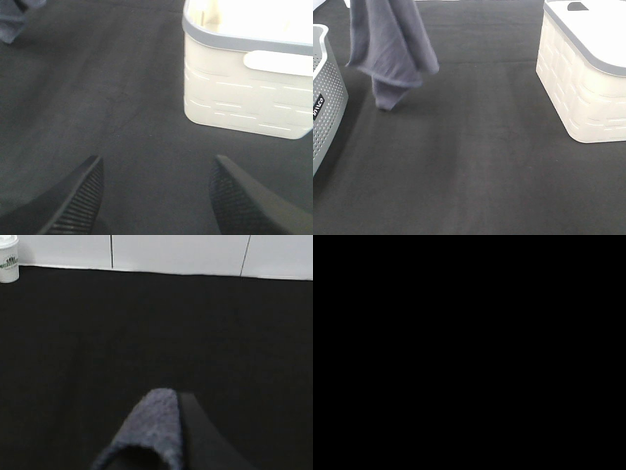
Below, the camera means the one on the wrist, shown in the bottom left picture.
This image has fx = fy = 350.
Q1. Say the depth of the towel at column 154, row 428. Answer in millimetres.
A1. Its depth is about 93 millimetres.

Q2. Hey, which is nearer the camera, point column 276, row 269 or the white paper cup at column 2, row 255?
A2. The white paper cup at column 2, row 255 sits closer.

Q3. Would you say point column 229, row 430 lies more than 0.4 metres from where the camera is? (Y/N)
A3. Y

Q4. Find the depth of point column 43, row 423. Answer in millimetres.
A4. The depth is 636 millimetres.

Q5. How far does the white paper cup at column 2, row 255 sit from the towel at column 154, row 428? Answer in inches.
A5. Roughly 37.3 inches in a straight line.

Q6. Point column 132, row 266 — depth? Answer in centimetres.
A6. 106.5 centimetres, roughly.

